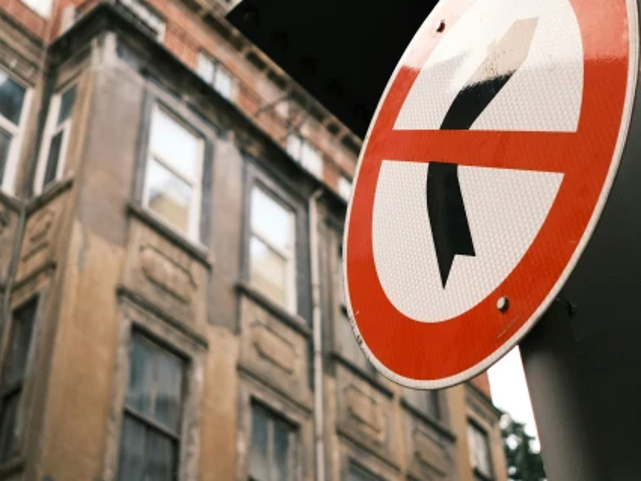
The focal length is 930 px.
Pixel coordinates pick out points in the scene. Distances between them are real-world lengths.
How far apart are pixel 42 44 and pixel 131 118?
2.14 metres

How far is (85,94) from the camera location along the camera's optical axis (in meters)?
12.1

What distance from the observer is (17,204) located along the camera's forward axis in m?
11.5

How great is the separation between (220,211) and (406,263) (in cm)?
1186

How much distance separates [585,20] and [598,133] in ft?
0.75

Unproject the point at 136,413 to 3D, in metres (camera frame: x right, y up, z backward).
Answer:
(-2.06, -1.94, -10.26)

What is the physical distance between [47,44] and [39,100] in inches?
42.8

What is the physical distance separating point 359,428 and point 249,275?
9.24ft

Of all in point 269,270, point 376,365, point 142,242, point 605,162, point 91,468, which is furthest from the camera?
point 269,270

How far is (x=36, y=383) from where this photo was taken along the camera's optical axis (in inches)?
368

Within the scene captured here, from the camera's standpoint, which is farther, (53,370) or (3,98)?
(3,98)

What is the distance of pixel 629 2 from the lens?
1.43 meters

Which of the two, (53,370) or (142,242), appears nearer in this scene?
(53,370)

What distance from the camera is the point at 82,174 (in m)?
11.1

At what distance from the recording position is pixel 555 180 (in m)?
1.40

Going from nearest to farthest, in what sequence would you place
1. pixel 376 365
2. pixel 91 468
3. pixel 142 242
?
pixel 376 365
pixel 91 468
pixel 142 242

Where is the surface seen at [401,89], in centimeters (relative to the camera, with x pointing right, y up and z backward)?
(17, 31, -194)

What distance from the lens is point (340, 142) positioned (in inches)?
781

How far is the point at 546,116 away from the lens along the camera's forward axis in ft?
4.82

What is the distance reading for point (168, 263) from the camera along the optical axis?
11819mm

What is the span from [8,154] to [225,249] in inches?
125

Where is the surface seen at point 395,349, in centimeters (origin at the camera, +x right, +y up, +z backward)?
(13, -19, -160)

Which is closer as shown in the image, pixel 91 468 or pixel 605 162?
pixel 605 162
